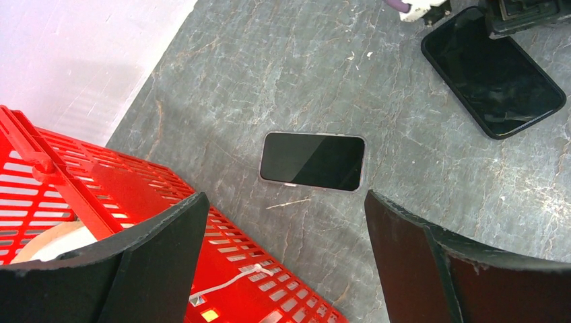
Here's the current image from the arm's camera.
Prompt: Which would the camera see as farther away: the spot at pixel (385, 142) or the spot at pixel (182, 92)?
Response: the spot at pixel (182, 92)

Prompt: How far away from the viewer does the spot at pixel (29, 182) sit, in mm?
Response: around 359 millimetres

Prompt: Given the spot at pixel (3, 200) and the spot at pixel (19, 38), return the one farther from the camera.
Response: the spot at pixel (19, 38)

